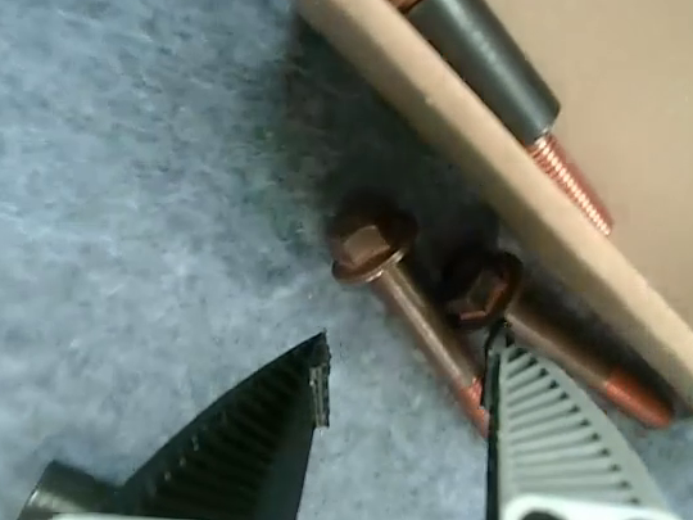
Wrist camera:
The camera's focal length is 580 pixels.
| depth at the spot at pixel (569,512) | 75mm |
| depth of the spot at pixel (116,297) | 129mm |
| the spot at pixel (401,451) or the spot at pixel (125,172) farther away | the spot at pixel (401,451) |
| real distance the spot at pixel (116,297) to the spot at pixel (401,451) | 78mm |
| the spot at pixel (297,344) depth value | 136mm |
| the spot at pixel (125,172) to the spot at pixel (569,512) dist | 103mm |
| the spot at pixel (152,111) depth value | 121mm |
